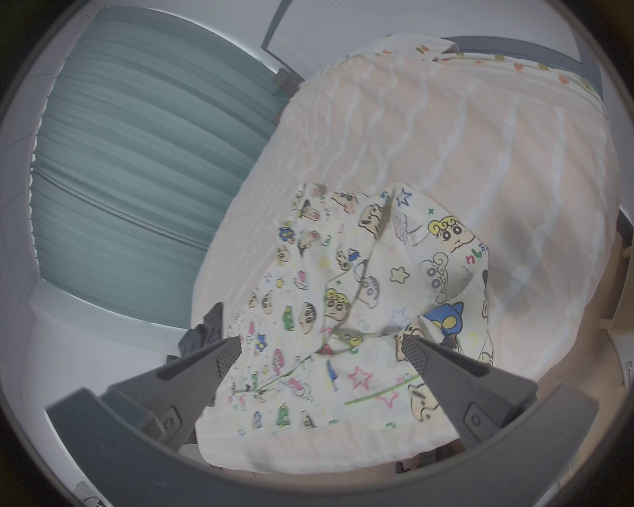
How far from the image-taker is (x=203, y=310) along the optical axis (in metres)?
0.879

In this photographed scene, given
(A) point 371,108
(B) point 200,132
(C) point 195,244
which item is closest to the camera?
(A) point 371,108

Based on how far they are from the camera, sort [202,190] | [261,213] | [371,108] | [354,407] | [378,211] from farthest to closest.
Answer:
[202,190], [261,213], [371,108], [378,211], [354,407]

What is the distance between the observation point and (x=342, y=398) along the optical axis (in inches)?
6.25

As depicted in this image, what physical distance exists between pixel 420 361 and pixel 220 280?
0.864 meters

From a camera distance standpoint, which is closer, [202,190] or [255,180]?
[255,180]

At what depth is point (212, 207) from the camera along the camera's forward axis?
1.456 metres

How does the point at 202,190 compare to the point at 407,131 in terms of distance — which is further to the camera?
the point at 202,190

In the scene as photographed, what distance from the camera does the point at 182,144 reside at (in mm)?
1024

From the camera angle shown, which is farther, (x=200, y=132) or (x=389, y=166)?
(x=200, y=132)

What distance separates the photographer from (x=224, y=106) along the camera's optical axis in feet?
3.301

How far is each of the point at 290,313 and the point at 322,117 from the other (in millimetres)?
478

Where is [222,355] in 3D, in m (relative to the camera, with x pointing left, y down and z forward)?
(0.047, 0.050, 0.071)

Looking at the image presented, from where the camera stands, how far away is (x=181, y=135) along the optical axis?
97.8cm

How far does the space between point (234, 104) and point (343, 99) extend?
1.338m

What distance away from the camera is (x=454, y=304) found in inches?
4.66

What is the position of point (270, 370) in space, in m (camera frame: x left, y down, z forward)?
(0.094, 0.236, 0.300)

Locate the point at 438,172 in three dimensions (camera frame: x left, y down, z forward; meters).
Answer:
(-0.158, -0.105, 0.182)

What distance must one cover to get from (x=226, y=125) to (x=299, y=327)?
1.593 metres

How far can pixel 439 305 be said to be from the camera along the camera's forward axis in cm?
13.7

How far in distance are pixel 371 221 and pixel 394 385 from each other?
0.624 ft

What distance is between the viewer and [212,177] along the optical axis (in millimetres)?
1301

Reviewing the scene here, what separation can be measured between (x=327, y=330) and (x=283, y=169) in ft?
1.853
